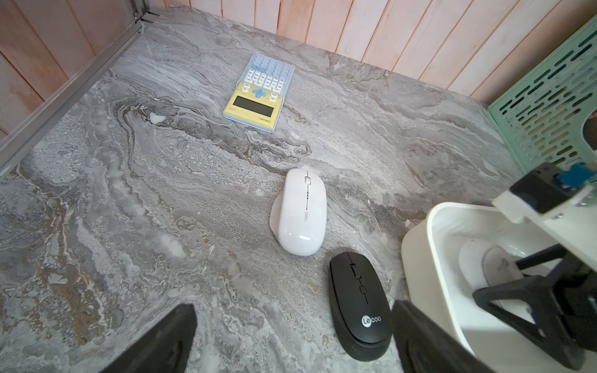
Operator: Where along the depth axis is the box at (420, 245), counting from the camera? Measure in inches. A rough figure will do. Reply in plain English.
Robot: It's 9 in away.
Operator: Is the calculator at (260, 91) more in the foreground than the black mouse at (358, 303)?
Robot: no
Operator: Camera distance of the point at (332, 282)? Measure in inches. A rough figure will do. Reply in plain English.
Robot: I'd say 9 in.
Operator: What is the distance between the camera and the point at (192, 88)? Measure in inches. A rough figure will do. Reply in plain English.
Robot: About 13 in from the camera.
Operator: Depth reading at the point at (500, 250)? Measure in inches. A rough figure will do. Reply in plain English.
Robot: The camera is 11 in from the point at (500, 250).
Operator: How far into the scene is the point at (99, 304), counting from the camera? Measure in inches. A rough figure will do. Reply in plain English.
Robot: It's roughly 7 in from the lens.
